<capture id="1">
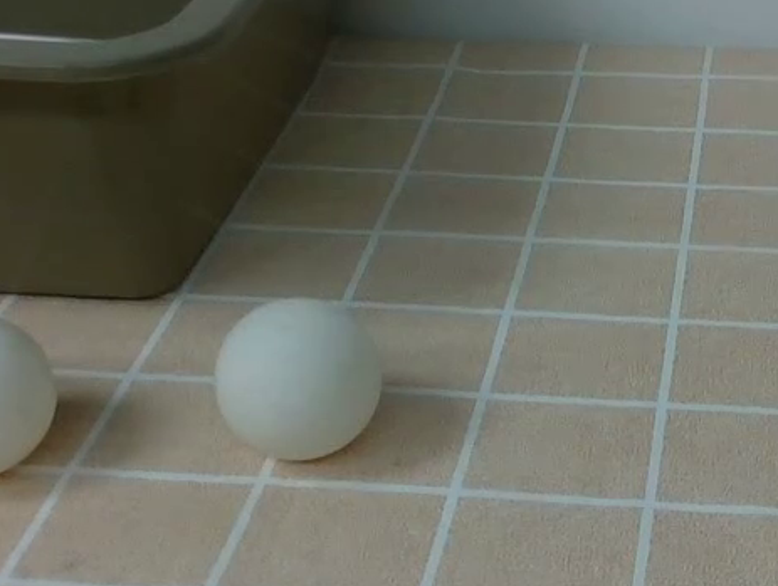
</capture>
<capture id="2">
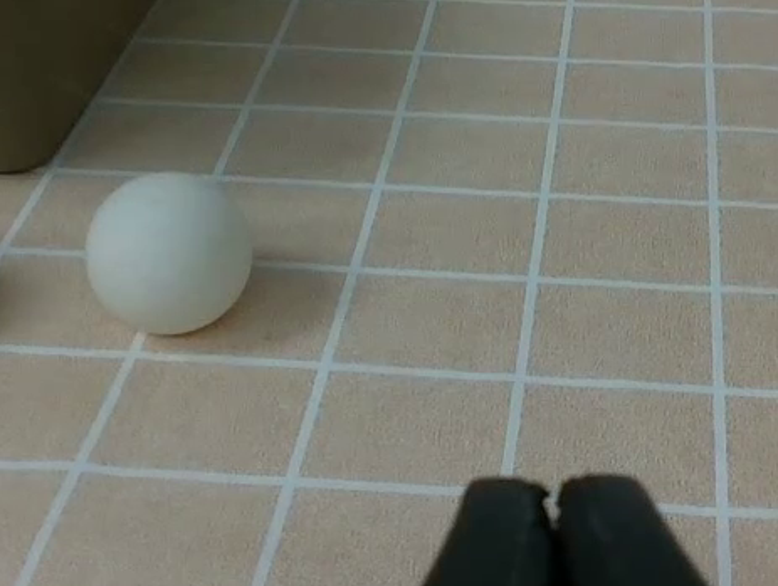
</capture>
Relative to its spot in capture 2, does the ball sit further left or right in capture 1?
Right.
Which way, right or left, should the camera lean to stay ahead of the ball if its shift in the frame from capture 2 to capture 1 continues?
Right.
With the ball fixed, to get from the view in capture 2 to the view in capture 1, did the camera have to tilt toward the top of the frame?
Yes.
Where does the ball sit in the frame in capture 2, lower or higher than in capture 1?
Higher.
